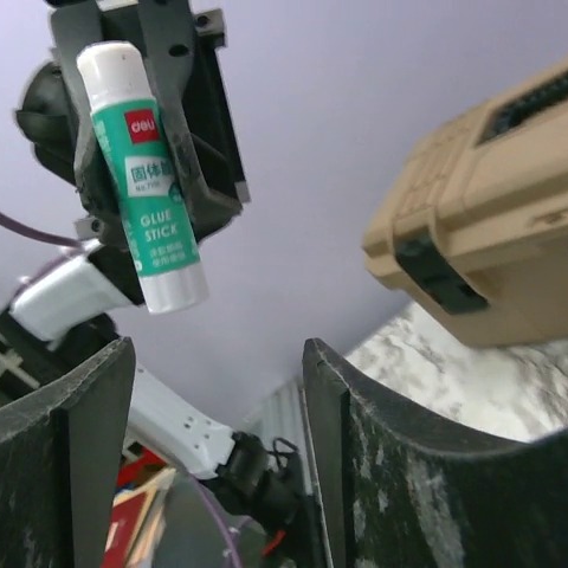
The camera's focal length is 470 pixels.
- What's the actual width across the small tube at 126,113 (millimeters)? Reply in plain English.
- The breadth of the small tube at 126,113 is about 17 mm.
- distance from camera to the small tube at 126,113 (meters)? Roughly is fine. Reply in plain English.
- The distance from the camera to the small tube at 126,113 is 0.12 m.
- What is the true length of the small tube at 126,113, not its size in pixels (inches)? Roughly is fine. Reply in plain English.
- The actual length of the small tube at 126,113 is close to 3 in.
